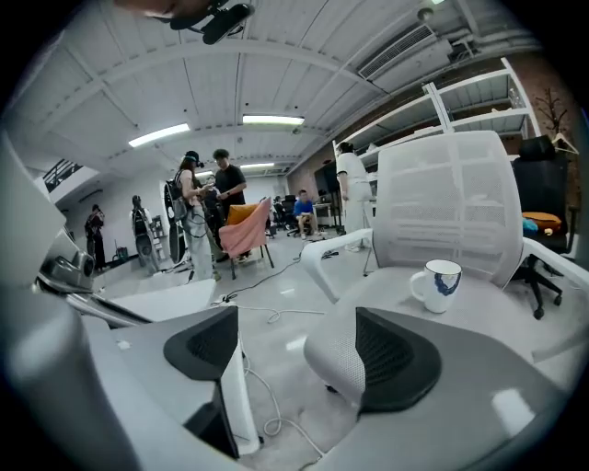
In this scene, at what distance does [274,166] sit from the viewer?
196.11 inches

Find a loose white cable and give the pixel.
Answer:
[276, 418]

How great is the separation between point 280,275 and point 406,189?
1311mm

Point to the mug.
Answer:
(436, 283)

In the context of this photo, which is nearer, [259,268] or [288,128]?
[259,268]

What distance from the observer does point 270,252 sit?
2422mm

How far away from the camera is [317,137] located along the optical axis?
3755 millimetres

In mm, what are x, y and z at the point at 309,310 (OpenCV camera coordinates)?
(100, 467, 844)

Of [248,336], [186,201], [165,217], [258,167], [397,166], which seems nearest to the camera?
[397,166]

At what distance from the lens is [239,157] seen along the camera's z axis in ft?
14.099

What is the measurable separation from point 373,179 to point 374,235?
1908 millimetres

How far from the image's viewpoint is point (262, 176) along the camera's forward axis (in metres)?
5.108

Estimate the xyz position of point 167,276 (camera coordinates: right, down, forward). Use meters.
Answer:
(-2.090, 0.627, 1.801)

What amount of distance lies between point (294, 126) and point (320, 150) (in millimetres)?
1214

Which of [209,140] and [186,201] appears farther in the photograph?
[209,140]

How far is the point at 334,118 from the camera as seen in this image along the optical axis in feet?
9.000

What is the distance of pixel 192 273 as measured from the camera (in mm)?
1737

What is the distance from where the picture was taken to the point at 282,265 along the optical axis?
67.91 inches

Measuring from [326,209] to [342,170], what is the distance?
8.375 ft
